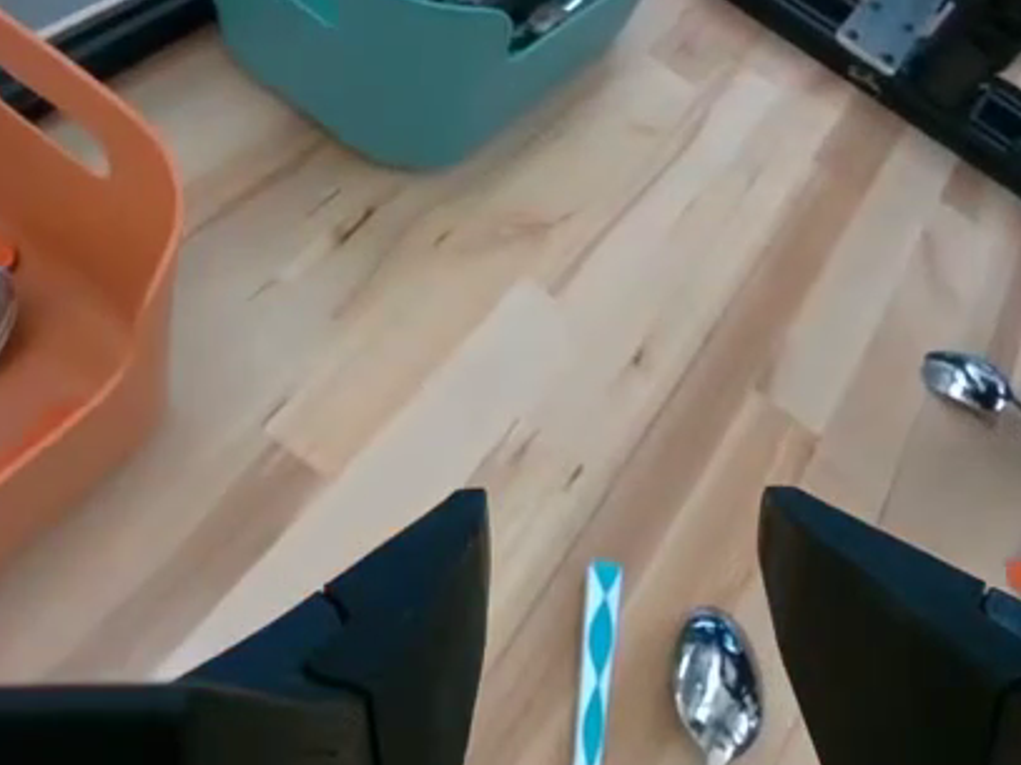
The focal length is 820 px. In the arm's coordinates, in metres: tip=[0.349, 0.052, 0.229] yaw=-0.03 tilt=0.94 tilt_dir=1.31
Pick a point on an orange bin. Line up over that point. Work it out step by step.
Orange bin: at (38, 357)
Where the gripper would land: (394, 756)
Gap right in the picture: about -0.160 m
Gap up in the picture: about 0.141 m
Picture right, in the arm's axes = (cos(yaw), sin(yaw)) = (cos(-0.03), sin(-0.03)) = (1.000, -0.030)
Picture up, in the arm's axes = (-sin(yaw), cos(yaw)) = (0.030, 1.000)
Move = gap right * picture right + gap up * picture up = -0.160 * (1.000, -0.030) + 0.141 * (0.030, 1.000) = (-0.156, 0.146) m
Goal = tip + move = (0.349, 0.052) + (-0.156, 0.146) = (0.193, 0.198) m
Distance to move = sqrt((-0.156)^2 + 0.146^2) = 0.214 m
Already lined up (within 0.02 m)? 0.214 >= 0.02, so no
